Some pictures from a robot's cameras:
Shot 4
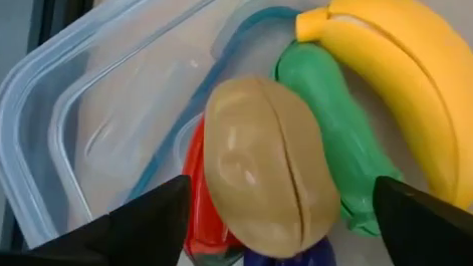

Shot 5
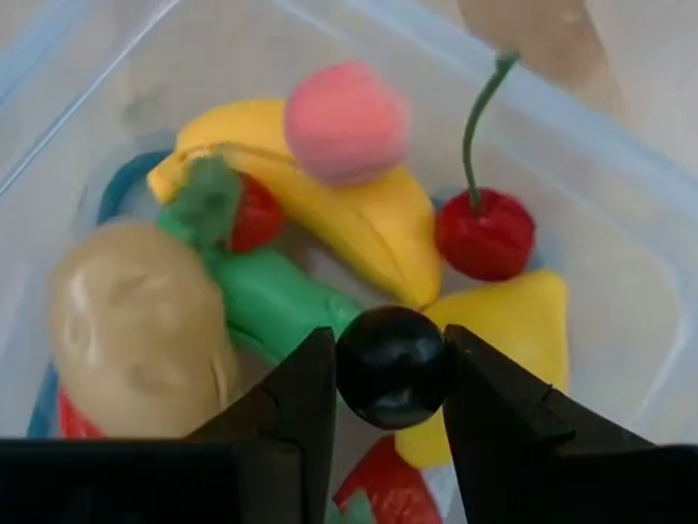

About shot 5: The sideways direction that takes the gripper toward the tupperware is left.
